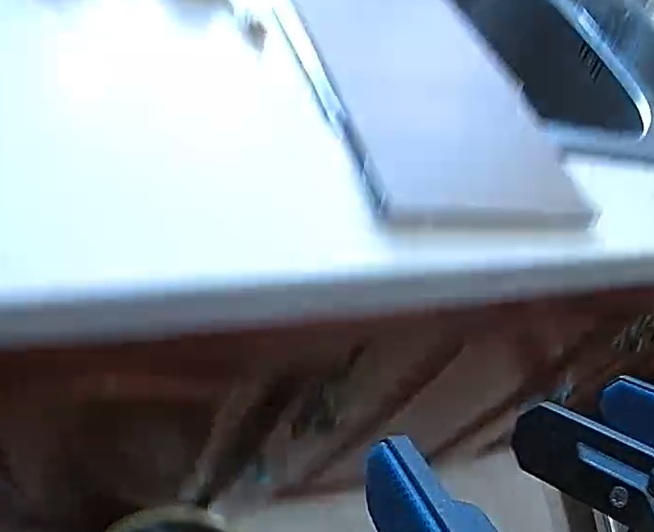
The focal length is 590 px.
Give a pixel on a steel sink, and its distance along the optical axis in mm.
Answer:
[605, 60], 619 mm

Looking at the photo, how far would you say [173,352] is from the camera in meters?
0.313

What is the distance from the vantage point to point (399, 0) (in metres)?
0.453

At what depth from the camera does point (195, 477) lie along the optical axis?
0.571m

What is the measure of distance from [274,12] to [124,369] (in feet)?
0.870

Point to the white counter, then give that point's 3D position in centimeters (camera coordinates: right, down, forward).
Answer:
(21, 137), at (-15.0, -6.7, 26.4)

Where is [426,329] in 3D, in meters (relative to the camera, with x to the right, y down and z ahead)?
(0.066, 0.040, 0.380)

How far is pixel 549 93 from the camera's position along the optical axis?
0.707m

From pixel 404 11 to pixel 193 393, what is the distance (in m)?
0.329

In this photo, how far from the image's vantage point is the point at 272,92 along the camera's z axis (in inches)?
13.34

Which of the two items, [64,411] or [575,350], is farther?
[575,350]

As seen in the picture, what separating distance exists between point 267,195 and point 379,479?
19.7 cm

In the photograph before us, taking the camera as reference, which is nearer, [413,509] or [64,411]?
[413,509]

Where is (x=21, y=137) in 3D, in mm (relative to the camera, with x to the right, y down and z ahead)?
(-150, -67, 264)

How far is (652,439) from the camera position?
17.9cm

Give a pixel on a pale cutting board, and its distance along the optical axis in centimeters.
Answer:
(433, 91), 37.9 centimeters

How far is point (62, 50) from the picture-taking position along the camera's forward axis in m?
0.312

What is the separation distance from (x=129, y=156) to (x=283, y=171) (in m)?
0.079

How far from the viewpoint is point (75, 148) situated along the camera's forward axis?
271 mm

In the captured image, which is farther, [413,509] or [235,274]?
[235,274]
